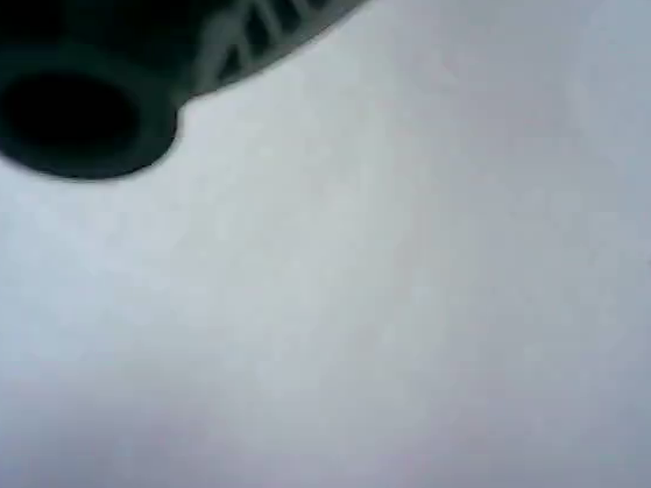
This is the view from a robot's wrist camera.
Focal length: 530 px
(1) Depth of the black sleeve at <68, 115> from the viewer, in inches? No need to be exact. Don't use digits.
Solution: seven inches
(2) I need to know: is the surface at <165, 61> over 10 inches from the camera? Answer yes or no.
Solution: no
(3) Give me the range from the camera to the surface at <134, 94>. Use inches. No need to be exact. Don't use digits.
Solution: seven inches
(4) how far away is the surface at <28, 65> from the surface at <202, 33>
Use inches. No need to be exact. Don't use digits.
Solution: two inches
